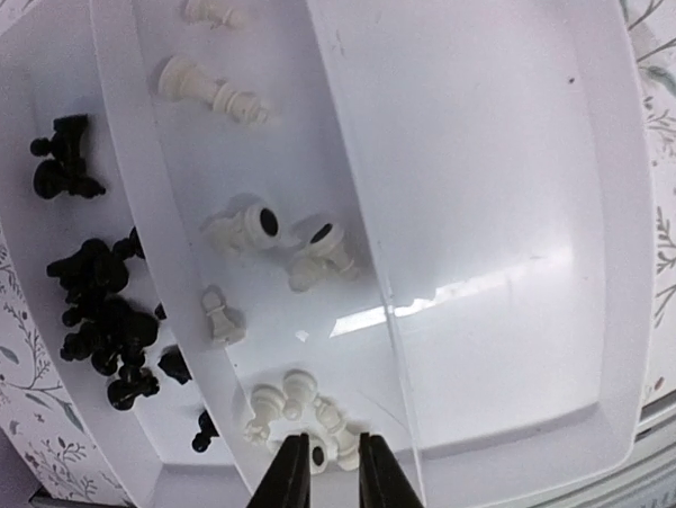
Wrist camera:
Depth of the surface at column 415, row 348 from the viewer (inches)?
Answer: 6.4
Depth of the surface at column 555, row 26 from the viewer (inches)?
Answer: 4.7
Depth of the surface at column 373, row 247 from the viewer (inches)?
Answer: 5.9
Depth of the surface at column 529, row 408 from the viewer (inches)?
Answer: 6.5
Depth of the surface at column 549, row 446 from the viewer (inches)?
Answer: 6.2
Depth of the surface at column 484, row 249 from the viewer (inches)?
Answer: 5.8
Along the viewing direction, how far away is the surface at column 236, row 85 (inches)?
Answer: 5.5
Give an estimate of the distance between the surface at column 373, row 247 and the surface at column 555, row 26. Use inches.
Answer: 4.7
